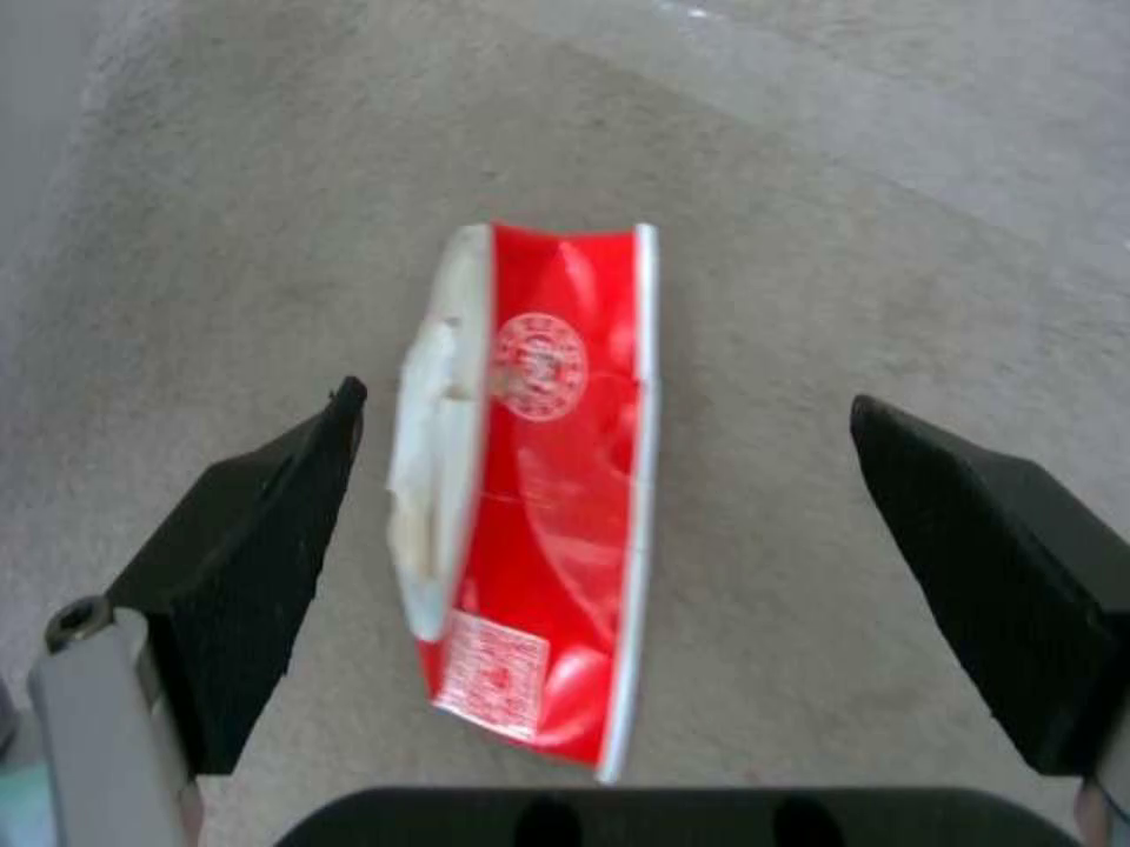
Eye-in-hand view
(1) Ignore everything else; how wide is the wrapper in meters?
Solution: Close to 0.098 meters.
